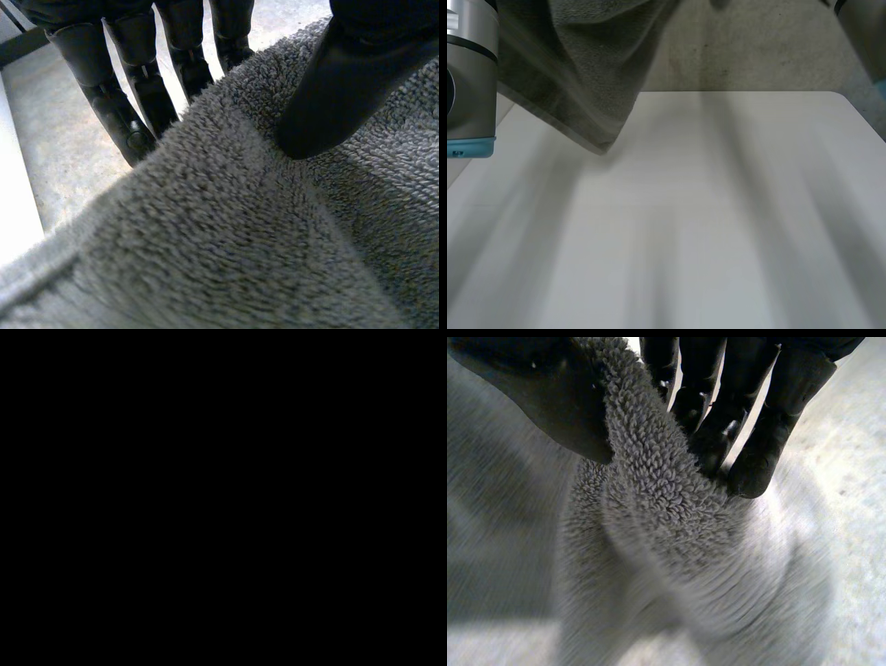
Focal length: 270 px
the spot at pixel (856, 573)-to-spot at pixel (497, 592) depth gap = 8.3 centimeters.
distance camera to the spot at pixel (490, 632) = 57.7 centimeters.
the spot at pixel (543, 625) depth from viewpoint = 56.9 centimeters.
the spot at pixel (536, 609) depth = 58.8 centimeters.
